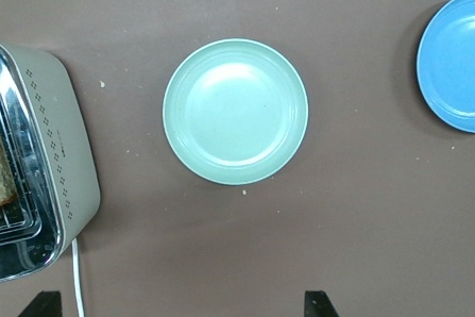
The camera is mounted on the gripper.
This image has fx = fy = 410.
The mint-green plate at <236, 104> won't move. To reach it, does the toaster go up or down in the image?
up
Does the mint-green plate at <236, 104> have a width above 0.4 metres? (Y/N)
N.
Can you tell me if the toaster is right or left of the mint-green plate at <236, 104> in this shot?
left
